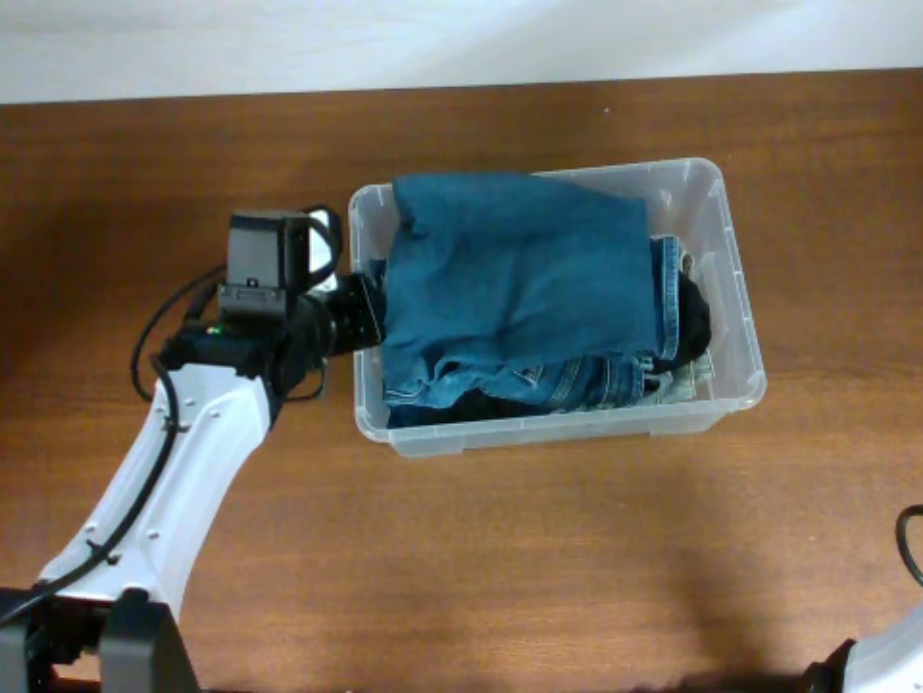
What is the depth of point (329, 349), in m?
0.730
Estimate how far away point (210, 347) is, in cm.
58.4
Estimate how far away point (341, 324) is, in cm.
73.8
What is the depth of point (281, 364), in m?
0.595
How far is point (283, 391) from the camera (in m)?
0.604
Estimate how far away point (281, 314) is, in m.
0.636
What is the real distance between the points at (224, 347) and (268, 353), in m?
0.031
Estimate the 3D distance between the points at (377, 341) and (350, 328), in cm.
2.7
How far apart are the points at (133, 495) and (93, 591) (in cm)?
6.3
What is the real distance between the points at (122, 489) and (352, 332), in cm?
29.5
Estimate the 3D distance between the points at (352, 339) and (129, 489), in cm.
29.4
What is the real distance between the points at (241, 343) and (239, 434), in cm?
6.9
